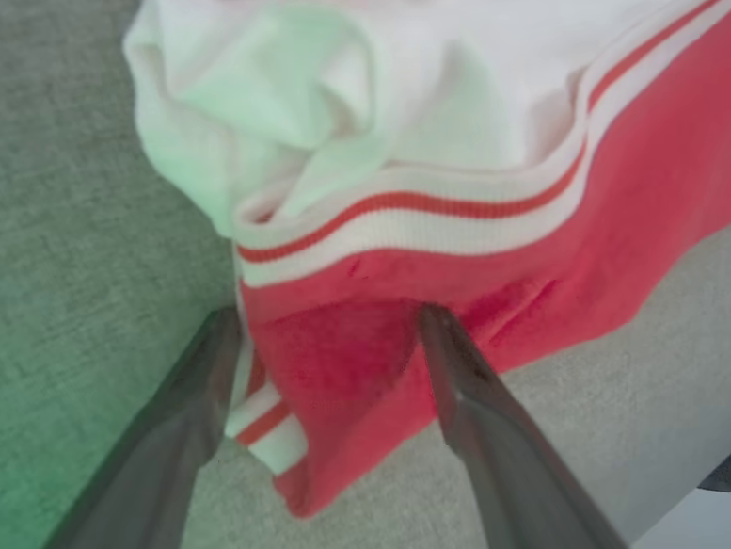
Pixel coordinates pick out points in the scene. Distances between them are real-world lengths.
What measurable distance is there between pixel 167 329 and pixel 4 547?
52mm

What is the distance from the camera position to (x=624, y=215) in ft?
0.426

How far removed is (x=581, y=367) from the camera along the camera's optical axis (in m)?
0.149

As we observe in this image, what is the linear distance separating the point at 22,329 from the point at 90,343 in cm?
1.1

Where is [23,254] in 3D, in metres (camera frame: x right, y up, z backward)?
(-0.059, 0.003, -0.075)

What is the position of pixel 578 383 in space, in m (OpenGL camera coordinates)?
(0.065, -0.034, -0.150)

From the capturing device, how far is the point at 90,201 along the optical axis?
3.06 inches

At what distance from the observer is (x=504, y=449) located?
0.234 ft

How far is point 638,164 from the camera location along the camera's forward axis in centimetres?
13.0

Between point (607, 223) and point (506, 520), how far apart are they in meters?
0.091

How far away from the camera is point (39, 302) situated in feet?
0.255

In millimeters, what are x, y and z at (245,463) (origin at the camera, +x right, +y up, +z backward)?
(-27, -42, -103)

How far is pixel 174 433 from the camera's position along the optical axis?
2.74 inches

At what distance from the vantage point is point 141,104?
0.253 ft

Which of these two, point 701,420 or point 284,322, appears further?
point 701,420

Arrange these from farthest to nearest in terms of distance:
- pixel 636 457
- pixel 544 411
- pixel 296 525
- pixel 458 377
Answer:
pixel 636 457 > pixel 544 411 > pixel 296 525 > pixel 458 377

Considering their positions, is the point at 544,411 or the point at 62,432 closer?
the point at 62,432

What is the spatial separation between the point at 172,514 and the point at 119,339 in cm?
3.4

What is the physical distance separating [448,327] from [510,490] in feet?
0.112

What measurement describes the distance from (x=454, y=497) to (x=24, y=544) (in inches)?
4.12

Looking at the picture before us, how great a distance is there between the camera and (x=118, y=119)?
0.077m

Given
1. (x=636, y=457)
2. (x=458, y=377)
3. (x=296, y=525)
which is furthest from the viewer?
(x=636, y=457)

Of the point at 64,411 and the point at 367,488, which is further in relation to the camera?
the point at 367,488
